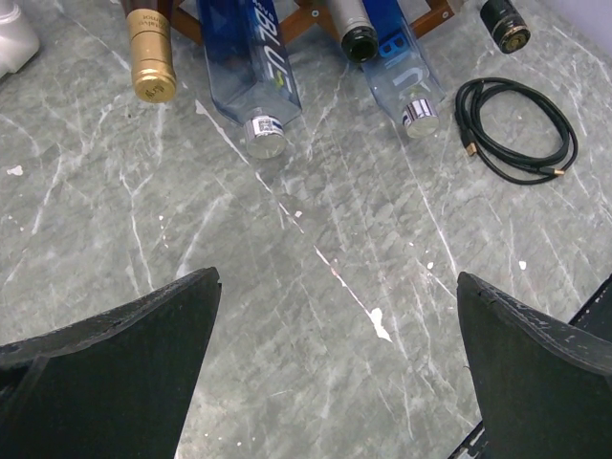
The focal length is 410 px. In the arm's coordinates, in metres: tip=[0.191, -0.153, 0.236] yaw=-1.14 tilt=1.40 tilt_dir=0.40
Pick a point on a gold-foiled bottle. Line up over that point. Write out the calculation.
Gold-foiled bottle: at (153, 31)
Spot straight below the gripper: (290, 382)
Offset right in the image ≈ -0.127 m
Offset up in the image ≈ 0.211 m
Image right, in the arm's axes = (cos(yaw), sin(yaw)) = (cos(-1.14), sin(-1.14)) = (0.418, -0.909)
Image up, in the arm's axes = (-sin(yaw), cos(yaw)) = (0.909, 0.418)
Move = offset right × image right + offset up × image up = -0.127 × (0.418, -0.909) + 0.211 × (0.909, 0.418) = (0.139, 0.204) m
Goal = tip + move = (0.191, -0.153) + (0.139, 0.204) = (0.330, 0.051) m
Distance to move = √(0.139² + 0.204²) = 0.247 m
Lined up already (within 0.02 m)? 0.247 ≥ 0.02, so no
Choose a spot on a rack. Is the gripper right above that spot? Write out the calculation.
Rack: at (431, 19)
Spot straight below the gripper: (290, 382)
Offset right in the image ≈ 0.122 m
Offset up in the image ≈ 0.391 m
Image right, in the arm's axes = (cos(yaw), sin(yaw)) = (cos(-1.14), sin(-1.14)) = (0.418, -0.909)
Image up, in the arm's axes = (-sin(yaw), cos(yaw)) = (0.909, 0.418)
Move = offset right × image right + offset up × image up = 0.122 × (0.418, -0.909) + 0.391 × (0.909, 0.418) = (0.406, 0.053) m
Goal = tip + move = (0.191, -0.153) + (0.406, 0.053) = (0.597, -0.100) m
Distance to move = √(0.406² + 0.053²) = 0.409 m
Lined up (within 0.02 m)? 0.409 ≥ 0.02, so no
